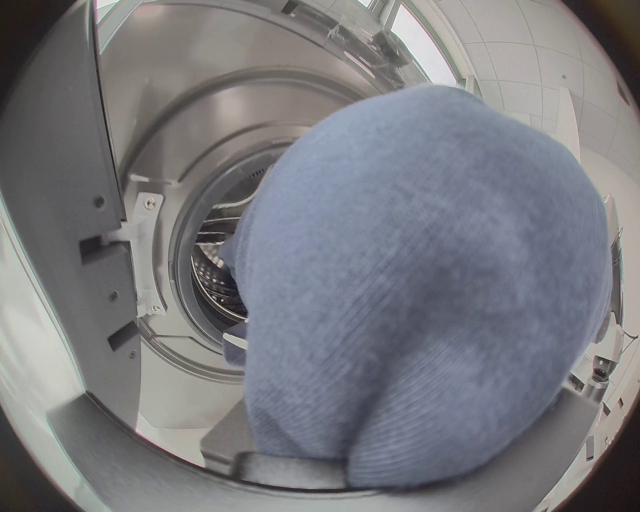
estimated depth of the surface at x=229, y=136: 4.7 inches.
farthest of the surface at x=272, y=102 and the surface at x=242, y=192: The surface at x=242, y=192.
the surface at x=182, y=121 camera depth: 3.7 inches.
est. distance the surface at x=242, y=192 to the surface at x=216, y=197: 11.6 inches.
